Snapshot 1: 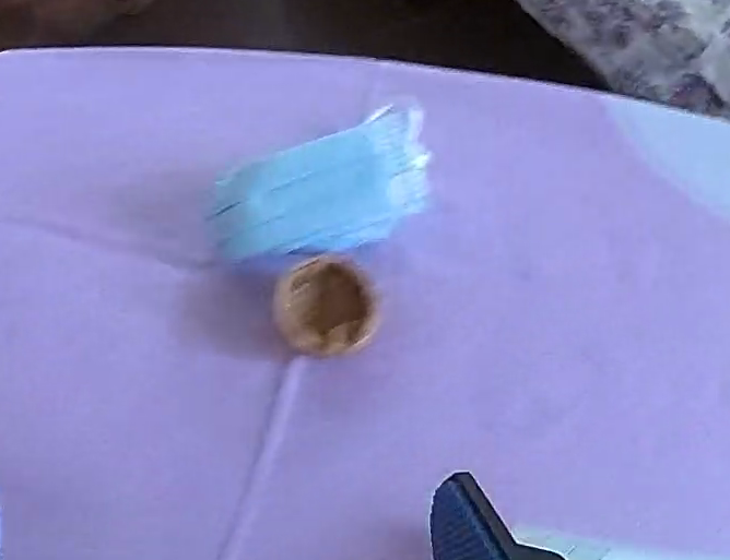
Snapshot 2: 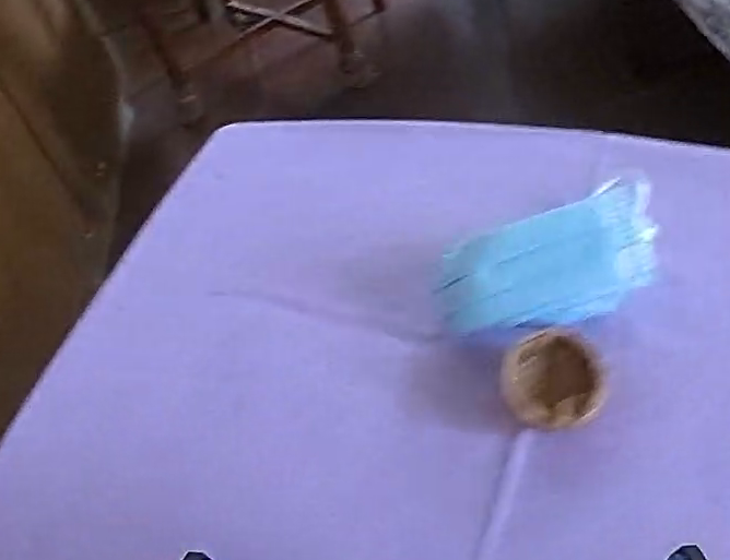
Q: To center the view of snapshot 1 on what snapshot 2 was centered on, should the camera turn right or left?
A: Left.
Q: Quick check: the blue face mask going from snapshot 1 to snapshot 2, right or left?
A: Right.
